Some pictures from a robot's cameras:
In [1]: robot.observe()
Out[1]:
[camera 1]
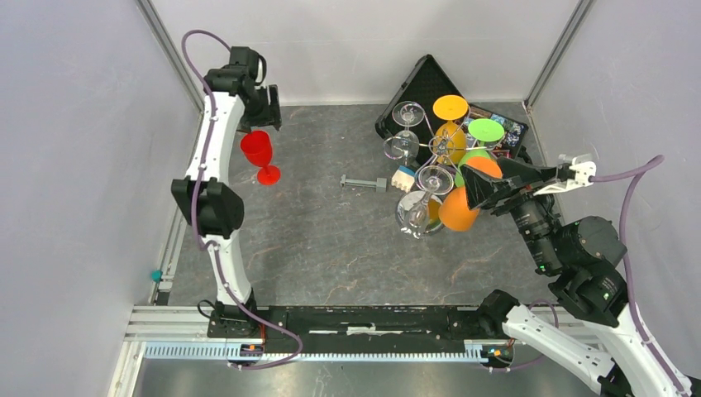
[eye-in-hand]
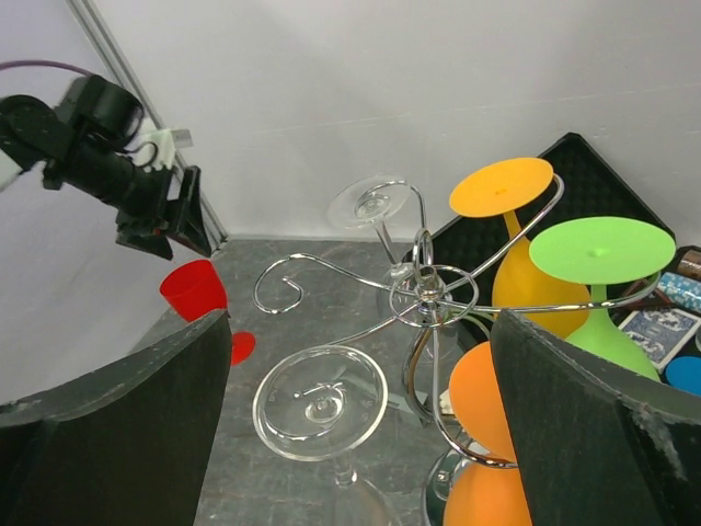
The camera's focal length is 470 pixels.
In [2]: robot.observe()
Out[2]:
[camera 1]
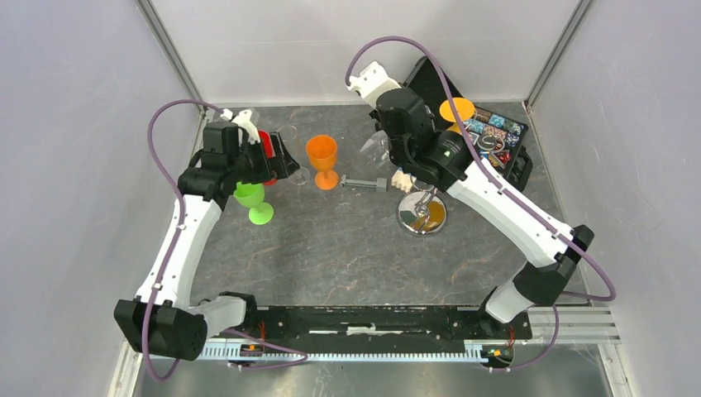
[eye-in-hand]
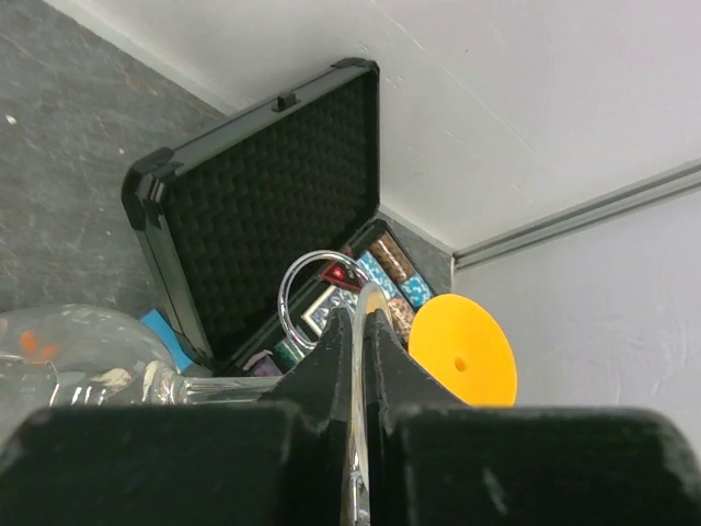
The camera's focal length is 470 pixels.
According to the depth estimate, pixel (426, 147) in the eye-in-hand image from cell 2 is 65.9 cm from the camera.
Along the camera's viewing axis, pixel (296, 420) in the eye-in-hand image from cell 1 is 24.2 cm out.
